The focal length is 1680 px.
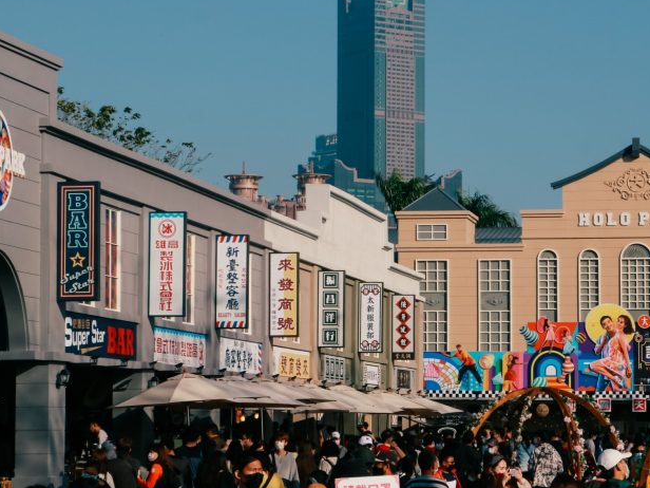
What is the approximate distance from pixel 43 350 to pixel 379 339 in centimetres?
1980

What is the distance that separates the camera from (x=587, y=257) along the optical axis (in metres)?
65.2

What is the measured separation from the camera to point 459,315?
2590 inches

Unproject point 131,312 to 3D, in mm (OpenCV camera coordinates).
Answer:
(-3473, 1222, 30234)

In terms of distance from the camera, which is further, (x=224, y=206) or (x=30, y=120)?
(x=224, y=206)

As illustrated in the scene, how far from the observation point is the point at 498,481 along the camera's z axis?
45.2 feet

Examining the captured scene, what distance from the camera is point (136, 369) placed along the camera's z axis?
30.2 metres

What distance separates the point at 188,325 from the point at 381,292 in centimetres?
1420

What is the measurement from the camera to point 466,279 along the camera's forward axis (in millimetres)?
66212

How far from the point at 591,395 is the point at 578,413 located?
4.03 meters

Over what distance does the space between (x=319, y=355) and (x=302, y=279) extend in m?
2.03

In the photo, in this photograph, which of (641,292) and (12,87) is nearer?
(12,87)

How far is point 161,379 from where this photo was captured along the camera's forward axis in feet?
104

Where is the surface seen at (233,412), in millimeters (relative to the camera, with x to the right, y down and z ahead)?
(-2012, 3714, 37083)

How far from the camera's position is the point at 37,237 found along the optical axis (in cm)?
2700

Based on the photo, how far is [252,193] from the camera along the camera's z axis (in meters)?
53.1

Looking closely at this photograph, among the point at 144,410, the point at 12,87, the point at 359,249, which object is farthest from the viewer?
the point at 359,249

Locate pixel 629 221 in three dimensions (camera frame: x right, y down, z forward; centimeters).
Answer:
(1190, -89, 6518)

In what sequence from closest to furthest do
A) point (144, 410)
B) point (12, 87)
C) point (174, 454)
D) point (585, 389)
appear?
point (174, 454), point (12, 87), point (144, 410), point (585, 389)

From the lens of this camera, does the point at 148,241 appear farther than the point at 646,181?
No

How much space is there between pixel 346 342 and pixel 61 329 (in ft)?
59.6

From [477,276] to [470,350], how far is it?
9.82ft

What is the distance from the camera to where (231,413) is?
37.0 meters
